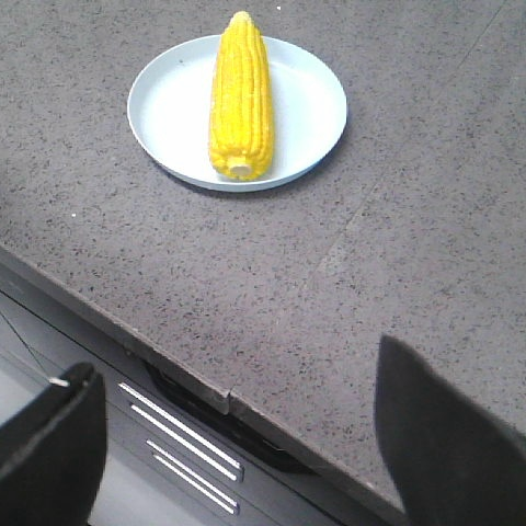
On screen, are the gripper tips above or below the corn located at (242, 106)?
below
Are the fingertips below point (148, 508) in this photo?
no
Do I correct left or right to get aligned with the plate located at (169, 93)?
left
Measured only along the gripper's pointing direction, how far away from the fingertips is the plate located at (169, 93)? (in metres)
0.403
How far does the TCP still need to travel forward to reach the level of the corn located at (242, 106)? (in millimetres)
325
